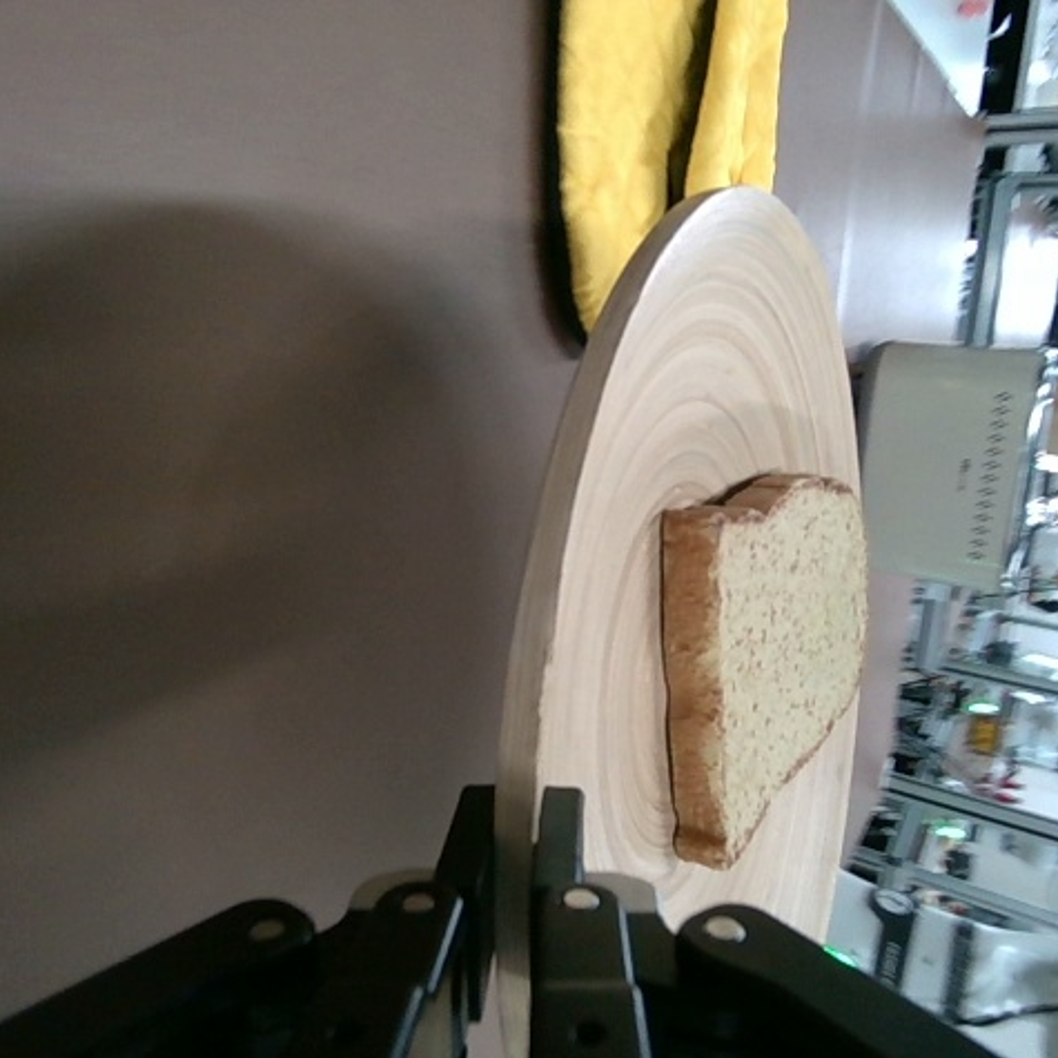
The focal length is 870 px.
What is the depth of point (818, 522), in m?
0.293
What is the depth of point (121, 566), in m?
0.226
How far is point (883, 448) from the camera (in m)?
0.895
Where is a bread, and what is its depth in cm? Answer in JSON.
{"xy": [760, 569], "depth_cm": 25.7}
